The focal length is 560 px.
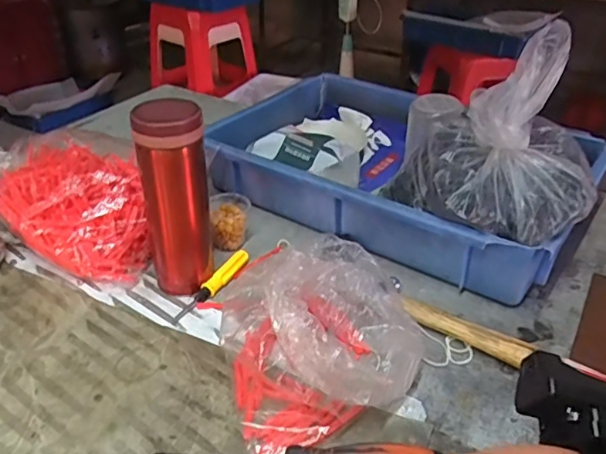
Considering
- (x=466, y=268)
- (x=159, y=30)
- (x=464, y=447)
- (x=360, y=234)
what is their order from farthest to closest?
(x=159, y=30) → (x=360, y=234) → (x=466, y=268) → (x=464, y=447)

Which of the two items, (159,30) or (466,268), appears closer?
(466,268)

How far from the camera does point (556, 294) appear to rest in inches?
21.87

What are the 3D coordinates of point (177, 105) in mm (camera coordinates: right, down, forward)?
(-108, -105, 480)

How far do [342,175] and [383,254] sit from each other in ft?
0.436

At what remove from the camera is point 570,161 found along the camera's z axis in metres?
0.525

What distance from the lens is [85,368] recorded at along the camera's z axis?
0.477 metres

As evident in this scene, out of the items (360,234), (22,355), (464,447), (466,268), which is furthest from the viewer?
(360,234)

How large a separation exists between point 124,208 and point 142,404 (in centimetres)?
21.3

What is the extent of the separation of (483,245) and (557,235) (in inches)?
2.50

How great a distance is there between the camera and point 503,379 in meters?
0.465

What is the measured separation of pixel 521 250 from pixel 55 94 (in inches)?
101.29

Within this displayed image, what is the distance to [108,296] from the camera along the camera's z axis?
1.815 ft

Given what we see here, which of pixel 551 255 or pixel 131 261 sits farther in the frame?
pixel 131 261

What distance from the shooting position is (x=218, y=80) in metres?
2.573

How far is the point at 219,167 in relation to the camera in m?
0.691

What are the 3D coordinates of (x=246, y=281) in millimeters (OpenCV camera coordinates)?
(-47, 46, 467)

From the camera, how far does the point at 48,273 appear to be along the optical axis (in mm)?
582

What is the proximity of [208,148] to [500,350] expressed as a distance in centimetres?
39.8

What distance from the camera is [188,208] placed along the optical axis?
20.55 inches

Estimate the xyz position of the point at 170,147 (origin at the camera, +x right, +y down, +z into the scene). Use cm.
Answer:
(-11.3, -6.7, 47.4)

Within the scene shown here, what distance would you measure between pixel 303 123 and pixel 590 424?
66.0cm

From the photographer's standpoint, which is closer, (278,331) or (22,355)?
(278,331)
